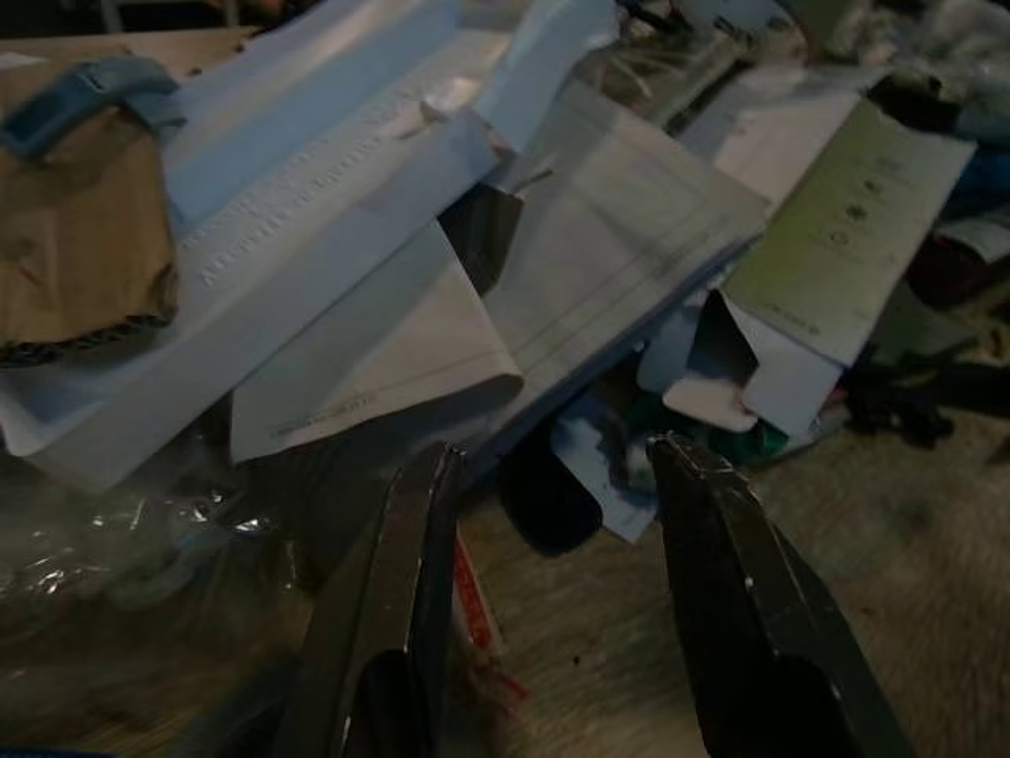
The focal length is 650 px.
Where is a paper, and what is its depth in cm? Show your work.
Position in the image: (407, 340)
Edge pixels: (233, 440), (481, 304)
Apparent size = sqrt((481 - 233)**2 + (440 - 304)**2) = 283 px
Real size ~ 5.6 cm
Depth = focal length * real size / apparent size = 650 * 5.6 / 283 = 12.9 cm
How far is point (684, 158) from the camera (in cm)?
16.0
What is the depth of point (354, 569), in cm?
7.7
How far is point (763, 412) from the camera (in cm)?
17.7
